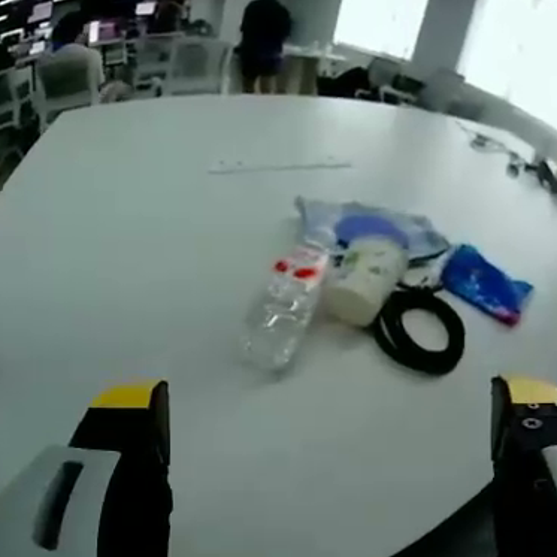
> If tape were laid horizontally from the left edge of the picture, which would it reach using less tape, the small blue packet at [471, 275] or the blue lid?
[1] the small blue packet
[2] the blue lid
2
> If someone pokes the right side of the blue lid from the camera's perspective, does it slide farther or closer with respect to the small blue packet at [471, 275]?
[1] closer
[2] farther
2
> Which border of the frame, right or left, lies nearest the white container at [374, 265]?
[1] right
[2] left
1
